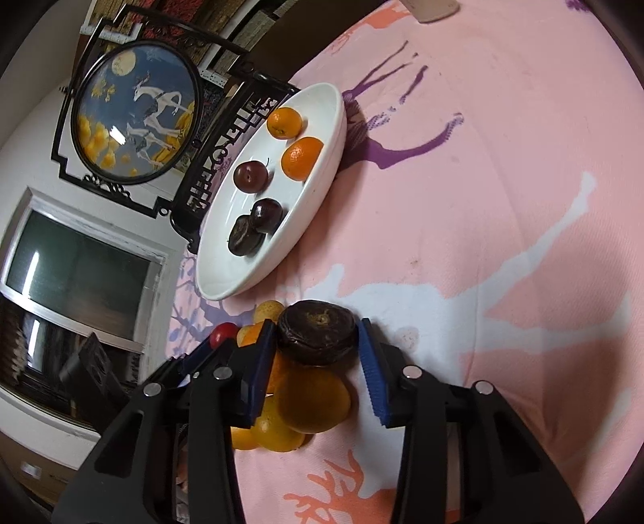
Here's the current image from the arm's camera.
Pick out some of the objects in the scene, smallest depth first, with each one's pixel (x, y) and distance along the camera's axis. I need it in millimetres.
1. orange fruit: [308, 400]; 97 mm
2. orange fruit: [269, 430]; 112 mm
3. orange fruit: [281, 364]; 117 mm
4. orange fruit: [242, 439]; 132 mm
5. orange fruit: [298, 161]; 176 mm
6. dark plum: [266, 215]; 200 mm
7. dark plum: [243, 240]; 217 mm
8. orange fruit: [283, 123]; 241 mm
9. dark plum: [250, 177]; 257 mm
10. white oval plate: [221, 274]; 267 mm
11. black metal frame: [258, 93]; 367 mm

